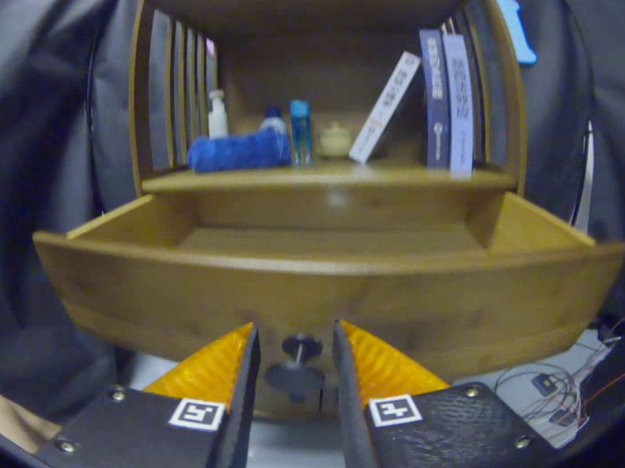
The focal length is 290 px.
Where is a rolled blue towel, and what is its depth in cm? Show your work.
Location: (237, 151)
Opposite edges: (187, 154), (288, 146)
Span in pixels = √((288 − 187)² + (154 − 146)²) = 101 px
Real span ≈ 16.5 cm
Depth = focal length × real span / span in pixels = 290 × 16.5 / 101 = 47.4 cm
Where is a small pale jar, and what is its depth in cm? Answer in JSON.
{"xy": [335, 140], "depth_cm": 56.1}
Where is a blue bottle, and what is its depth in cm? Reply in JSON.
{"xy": [300, 133], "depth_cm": 58.7}
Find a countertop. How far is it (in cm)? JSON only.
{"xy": [336, 178], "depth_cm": 36.2}
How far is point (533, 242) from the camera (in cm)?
24.8
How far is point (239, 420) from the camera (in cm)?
6.4
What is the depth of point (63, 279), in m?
0.195
